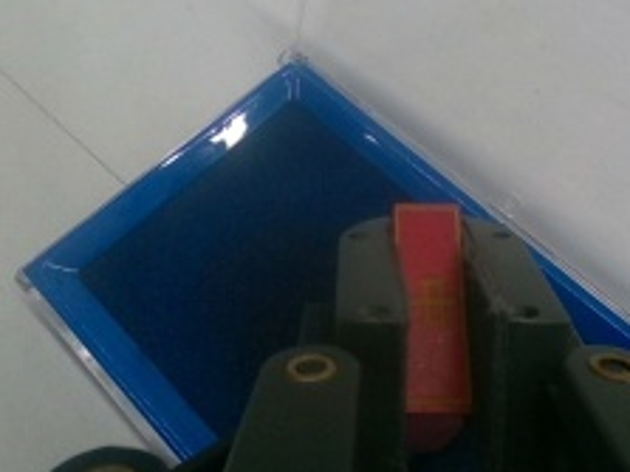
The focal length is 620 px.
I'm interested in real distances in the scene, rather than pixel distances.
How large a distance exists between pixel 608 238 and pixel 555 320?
8.7cm

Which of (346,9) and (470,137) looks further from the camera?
(346,9)

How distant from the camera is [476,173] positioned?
158mm

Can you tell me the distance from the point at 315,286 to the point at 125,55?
10.0 centimetres

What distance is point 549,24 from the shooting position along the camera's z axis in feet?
0.582

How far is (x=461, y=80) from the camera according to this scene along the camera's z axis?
0.171 metres

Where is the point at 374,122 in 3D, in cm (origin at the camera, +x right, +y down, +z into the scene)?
(1.4, -2.7, 14.6)

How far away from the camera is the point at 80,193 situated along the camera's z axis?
0.166 m

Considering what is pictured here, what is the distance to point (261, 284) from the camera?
5.28 inches

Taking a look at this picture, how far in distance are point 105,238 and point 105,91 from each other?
0.192 feet

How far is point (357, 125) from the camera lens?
0.147 meters

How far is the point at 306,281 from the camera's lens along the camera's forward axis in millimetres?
133

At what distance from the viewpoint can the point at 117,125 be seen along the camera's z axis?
0.573 ft

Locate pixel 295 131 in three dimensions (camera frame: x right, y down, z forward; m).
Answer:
(-0.004, -0.025, 0.151)

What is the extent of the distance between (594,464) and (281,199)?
0.316ft

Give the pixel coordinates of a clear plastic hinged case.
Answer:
[199,250]

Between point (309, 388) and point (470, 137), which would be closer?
point (309, 388)

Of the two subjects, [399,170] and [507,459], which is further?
[399,170]
